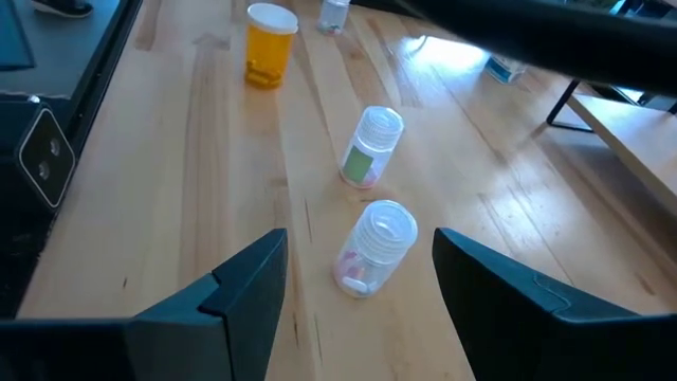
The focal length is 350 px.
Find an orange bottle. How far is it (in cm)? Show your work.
Position in the image: (273, 21)
Edges: (247, 45), (290, 47)
Span in pixels = sqrt((290 - 247)**2 + (47 - 45)**2) = 43 px
Physical span ~ 4.1 cm
Distance = focal length * physical span / span in pixels = 350 * 4.1 / 43 = 33.4 cm
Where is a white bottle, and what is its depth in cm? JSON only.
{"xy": [379, 128], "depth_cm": 25.3}
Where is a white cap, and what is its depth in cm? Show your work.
Position in the image: (386, 229)
Edges: (366, 257), (403, 207)
Span in pixels = sqrt((403 - 366)**2 + (257 - 207)**2) = 62 px
Physical span ~ 3.6 cm
Distance = focal length * physical span / span in pixels = 350 * 3.6 / 62 = 20.3 cm
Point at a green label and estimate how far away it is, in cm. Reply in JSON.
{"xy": [358, 162], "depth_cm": 27.3}
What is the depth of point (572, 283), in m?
0.287
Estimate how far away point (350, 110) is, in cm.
36.7
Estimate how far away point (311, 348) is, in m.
0.195
